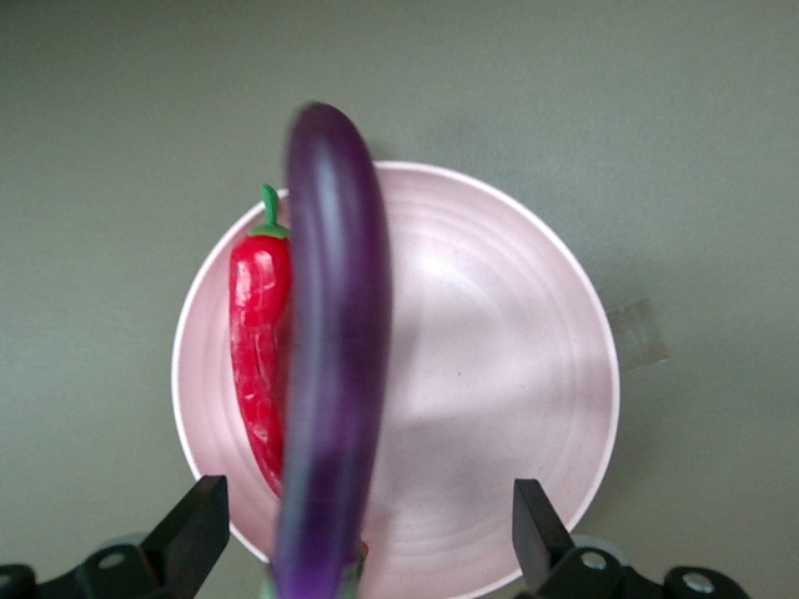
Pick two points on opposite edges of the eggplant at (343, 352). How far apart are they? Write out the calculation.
Actual span ≈ 3.6 cm
Endpoints: (291, 350), (387, 354)
Span in the image = √((387 - 291)² + (354 - 350)²) = 96 px
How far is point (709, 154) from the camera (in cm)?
20.8
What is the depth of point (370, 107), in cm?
22.7
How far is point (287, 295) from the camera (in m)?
0.201
